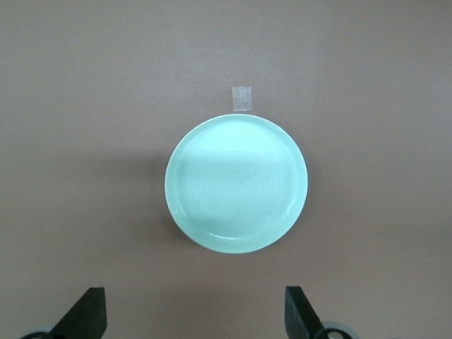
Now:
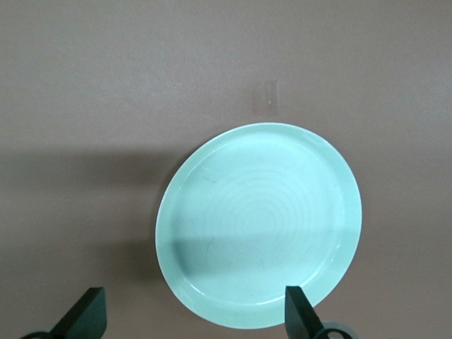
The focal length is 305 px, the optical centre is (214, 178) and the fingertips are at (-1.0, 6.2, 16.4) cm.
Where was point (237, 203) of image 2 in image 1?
[221, 167]
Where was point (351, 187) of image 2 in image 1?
[300, 161]
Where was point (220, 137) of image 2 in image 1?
[209, 121]
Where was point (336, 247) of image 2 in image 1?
[292, 202]
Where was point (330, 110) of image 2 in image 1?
[289, 107]
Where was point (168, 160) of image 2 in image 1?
[177, 136]
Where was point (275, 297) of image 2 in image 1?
[245, 236]
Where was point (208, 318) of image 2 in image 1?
[202, 243]
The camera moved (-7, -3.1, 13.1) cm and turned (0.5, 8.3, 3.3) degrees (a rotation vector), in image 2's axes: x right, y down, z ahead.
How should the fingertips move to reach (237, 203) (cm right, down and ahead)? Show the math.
In image 1: (221, 167)
Lens distortion: small
Without the rotation = (221, 167) rotated by (-0.5, -8.3, -3.3) degrees = (176, 170)
Shift in x = 176 - 237 = -61 px
Pixels from centre = 176 - 214 = -38 px
Depth = (focal length × move right - pixels from centre × move ahead) / shift = (305 × (-7) - (-38) × 13.1) / (-61) = (-2135 - (-497.8)) / (-61) = -1637.2 / (-61) = 26.8 cm
Right of the camera = (x - centre x) × depth / focal length = (237 - 214) × 26.8 / 305 = 2.0 cm
Down from the camera = (y - centre y) × depth / focal length = (203 - 178) × 26.8 / 305 = 2.2 cm
Offset = (right, down, depth) - fingertips = (2.0, 2.2, 26.8) - (-1.0, 6.2, 16.4) = (3.0, -4.0, 10.4) cm
Would closing now pinch that exact spot? no
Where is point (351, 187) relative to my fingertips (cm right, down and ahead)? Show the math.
In image 1: (300, 161)
Lens distortion: small
Without the rotation = (300, 161) rotated by (-0.5, -8.3, -3.3) degrees = (253, 161)
Shift in x = 253 - 351 = -98 px
Pixels from centre = 253 - 214 = 39 px
Depth = (focal length × move right - pixels from centre × move ahead) / shift = (305 × (-7) - 39 × 13.1) / (-98) = (-2135 - 510.9) / (-98) = -2645.9 / (-98) = 27.0 cm
Right of the camera ≈ 12.3 cm
Down from the camera ≈ 0.8 cm
Offset = (right, down, depth) - fingertips = (12.3, 0.8, 27.0) - (-1.0, 6.2, 16.4) = (13.3, -5.4, 10.6) cm
Would closing now pinch that exact spot? no
